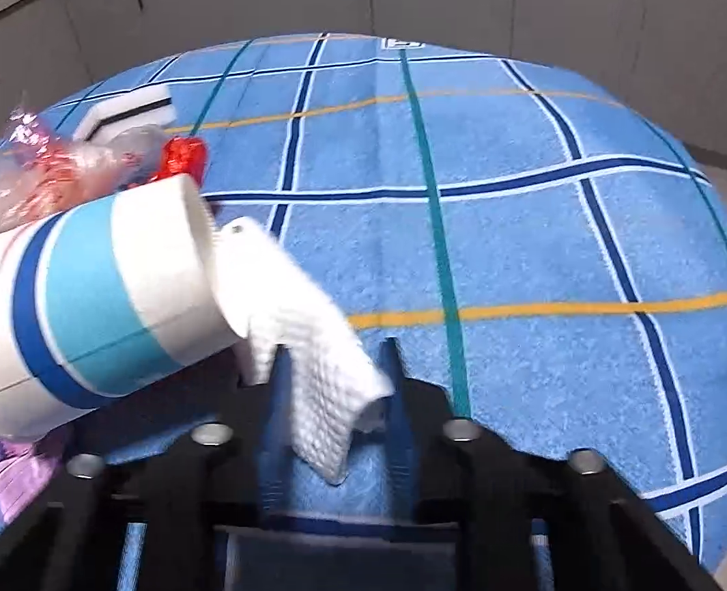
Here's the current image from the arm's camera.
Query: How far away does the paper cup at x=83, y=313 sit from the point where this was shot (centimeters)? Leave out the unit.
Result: 8.8
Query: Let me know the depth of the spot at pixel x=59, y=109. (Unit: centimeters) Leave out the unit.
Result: 31.1
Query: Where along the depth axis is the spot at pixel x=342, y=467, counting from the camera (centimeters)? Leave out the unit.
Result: 12.2
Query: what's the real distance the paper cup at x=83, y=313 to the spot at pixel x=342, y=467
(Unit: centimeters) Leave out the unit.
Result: 8.6
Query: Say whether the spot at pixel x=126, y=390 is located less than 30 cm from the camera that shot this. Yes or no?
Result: yes
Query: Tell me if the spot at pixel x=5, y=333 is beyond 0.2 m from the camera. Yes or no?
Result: no
